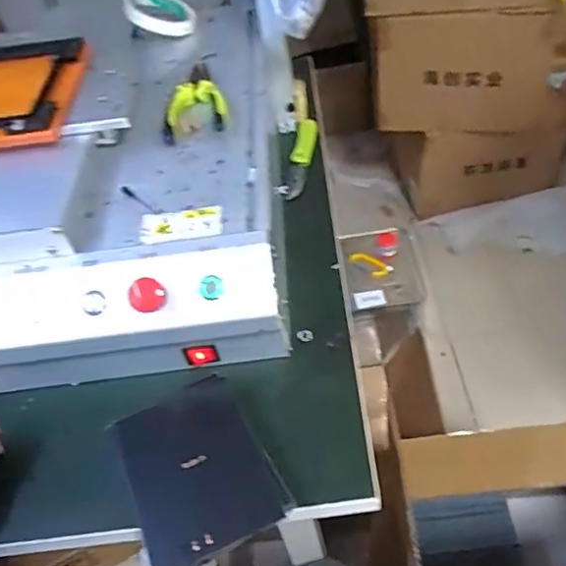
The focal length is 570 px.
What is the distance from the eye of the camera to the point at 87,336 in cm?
49.8

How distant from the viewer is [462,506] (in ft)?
2.554

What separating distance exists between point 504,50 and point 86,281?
132.2 centimetres

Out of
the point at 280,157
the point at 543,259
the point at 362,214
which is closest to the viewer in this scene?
the point at 280,157

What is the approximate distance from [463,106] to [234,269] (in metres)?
1.289

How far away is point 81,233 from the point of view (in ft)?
1.771

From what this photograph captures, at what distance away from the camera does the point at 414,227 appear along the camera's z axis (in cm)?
177.9

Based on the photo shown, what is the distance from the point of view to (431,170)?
175.6 cm

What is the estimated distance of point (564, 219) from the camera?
5.583 ft

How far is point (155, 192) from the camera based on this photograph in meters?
0.568

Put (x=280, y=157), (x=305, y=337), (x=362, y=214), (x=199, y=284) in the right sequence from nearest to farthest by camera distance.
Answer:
(x=199, y=284) < (x=305, y=337) < (x=280, y=157) < (x=362, y=214)

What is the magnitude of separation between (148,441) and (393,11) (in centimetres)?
132.1

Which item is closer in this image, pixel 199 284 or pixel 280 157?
pixel 199 284

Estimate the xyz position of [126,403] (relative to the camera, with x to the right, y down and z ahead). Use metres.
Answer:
(-0.149, 0.117, 0.556)

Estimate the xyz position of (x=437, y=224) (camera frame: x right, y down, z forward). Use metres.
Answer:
(0.490, -0.180, 1.786)

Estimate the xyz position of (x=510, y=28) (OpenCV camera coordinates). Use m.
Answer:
(0.555, -0.611, 1.405)

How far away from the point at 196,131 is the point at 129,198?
115 mm

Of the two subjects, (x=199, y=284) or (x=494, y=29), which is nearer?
(x=199, y=284)

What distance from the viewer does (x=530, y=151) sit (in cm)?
171.3

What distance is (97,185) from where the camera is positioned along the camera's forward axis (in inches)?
22.86

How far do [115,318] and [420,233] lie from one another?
4.600 ft

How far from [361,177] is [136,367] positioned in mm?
1571
